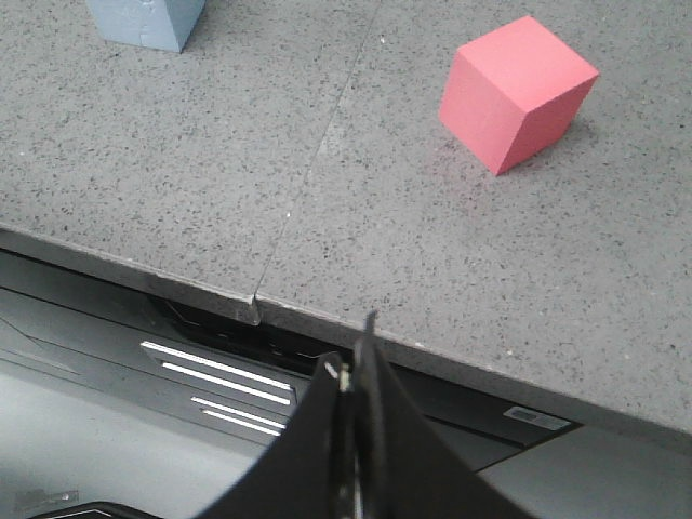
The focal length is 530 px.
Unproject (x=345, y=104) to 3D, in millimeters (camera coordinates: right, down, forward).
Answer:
(-3, -101, 372)

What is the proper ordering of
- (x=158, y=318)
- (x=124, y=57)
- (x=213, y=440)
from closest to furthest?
(x=124, y=57)
(x=158, y=318)
(x=213, y=440)

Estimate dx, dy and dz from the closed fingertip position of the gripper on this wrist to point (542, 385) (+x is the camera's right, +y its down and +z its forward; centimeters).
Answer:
(10.1, 4.1, 16.4)

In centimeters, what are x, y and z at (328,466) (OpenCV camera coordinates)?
(-0.3, 3.0, 7.3)

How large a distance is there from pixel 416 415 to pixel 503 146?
0.267 meters

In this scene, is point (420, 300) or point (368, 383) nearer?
point (368, 383)

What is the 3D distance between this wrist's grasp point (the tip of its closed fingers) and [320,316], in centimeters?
17.9

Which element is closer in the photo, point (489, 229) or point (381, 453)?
point (381, 453)

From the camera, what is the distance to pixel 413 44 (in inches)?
15.88

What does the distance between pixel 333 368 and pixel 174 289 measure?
231mm

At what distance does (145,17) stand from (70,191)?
13.3 centimetres

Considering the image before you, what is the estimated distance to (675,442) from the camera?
28.7cm

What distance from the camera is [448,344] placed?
0.951 feet

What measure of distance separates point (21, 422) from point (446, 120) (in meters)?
1.114

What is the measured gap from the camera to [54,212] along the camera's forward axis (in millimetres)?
321

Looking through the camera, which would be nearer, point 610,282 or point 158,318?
point 610,282

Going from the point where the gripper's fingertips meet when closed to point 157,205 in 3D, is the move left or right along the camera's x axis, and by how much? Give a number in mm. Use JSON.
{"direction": "left", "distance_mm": 119}

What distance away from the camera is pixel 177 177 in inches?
13.25

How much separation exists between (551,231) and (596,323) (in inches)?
2.40

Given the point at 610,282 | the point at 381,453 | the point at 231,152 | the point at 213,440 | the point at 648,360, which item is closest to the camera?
the point at 381,453

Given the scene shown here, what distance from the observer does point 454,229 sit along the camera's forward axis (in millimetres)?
326

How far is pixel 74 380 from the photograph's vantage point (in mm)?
1063

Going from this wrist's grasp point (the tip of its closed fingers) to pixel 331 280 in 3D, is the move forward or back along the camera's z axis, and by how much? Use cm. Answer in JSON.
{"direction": "forward", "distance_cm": 18.9}

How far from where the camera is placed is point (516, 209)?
13.14 inches

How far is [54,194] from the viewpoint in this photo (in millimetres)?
327

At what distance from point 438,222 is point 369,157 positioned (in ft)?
0.213

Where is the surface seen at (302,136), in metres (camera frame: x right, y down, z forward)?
(-0.032, -0.075, 0.357)
